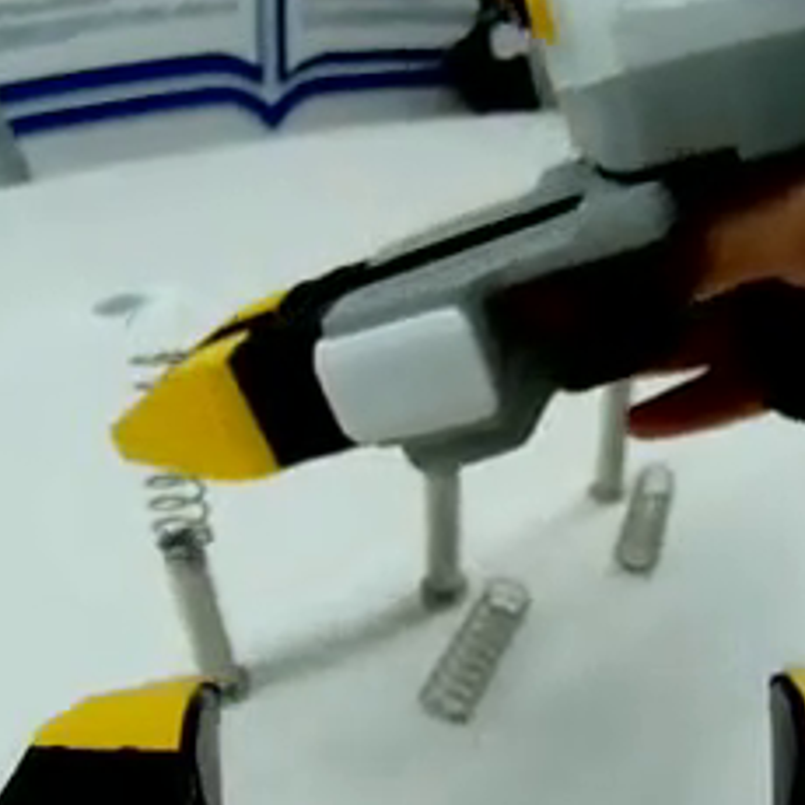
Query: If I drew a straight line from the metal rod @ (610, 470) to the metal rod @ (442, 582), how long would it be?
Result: Around 8.9 cm
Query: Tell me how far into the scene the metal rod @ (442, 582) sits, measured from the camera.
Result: Around 23.8 cm
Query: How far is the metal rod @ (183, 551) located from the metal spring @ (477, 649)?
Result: Around 9.4 cm
